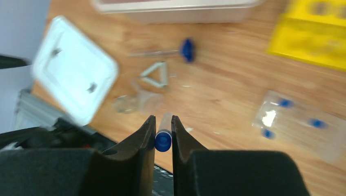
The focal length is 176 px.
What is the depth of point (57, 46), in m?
0.544
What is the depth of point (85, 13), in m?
0.505
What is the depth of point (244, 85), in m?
0.365
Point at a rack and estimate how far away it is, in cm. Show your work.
Position in the image: (300, 123)
Edges: (295, 144), (311, 106)
Span in pixels = √((311 − 295)² + (144 − 106)²) = 41 px
Real span ≈ 7.8 cm
Depth = focal length × real span ÷ span in pixels = 176 × 7.8 ÷ 41 = 33.5 cm
